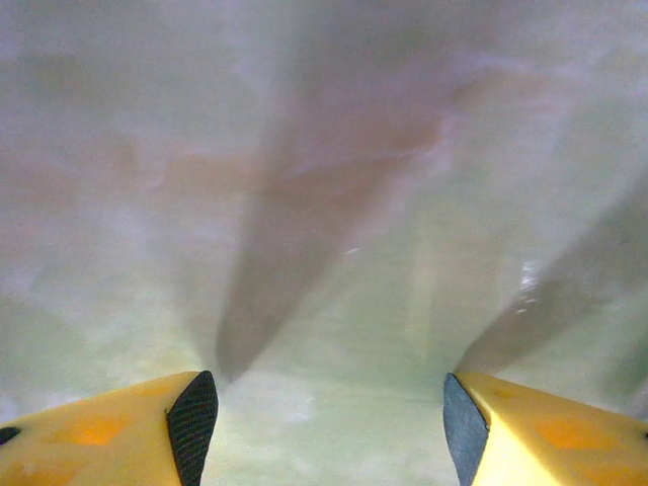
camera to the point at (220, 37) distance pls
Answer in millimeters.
about 64 millimeters
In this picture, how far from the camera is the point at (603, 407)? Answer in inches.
about 3.8 inches
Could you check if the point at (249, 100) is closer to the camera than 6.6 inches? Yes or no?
yes
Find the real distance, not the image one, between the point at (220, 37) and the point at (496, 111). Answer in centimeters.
about 4.8 centimeters
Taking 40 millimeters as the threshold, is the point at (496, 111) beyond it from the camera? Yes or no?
yes
